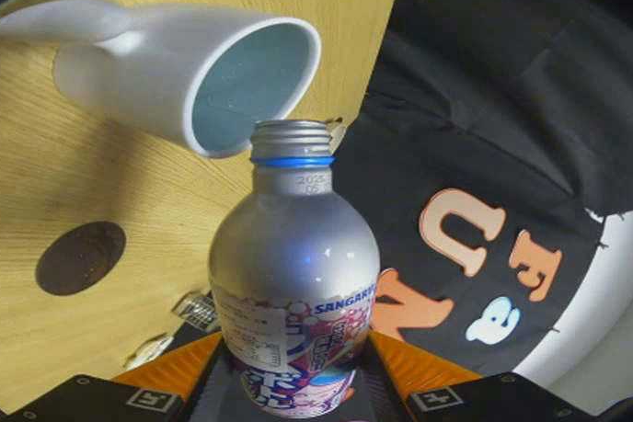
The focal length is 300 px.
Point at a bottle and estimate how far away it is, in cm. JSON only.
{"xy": [294, 249], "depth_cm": 9.3}
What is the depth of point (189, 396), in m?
0.080
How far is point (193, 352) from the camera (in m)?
0.116
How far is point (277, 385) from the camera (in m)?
0.115
